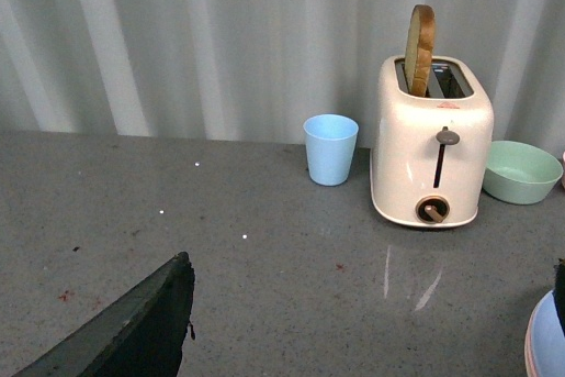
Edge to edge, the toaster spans 5.2 inches.
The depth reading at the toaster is 19.3 inches.
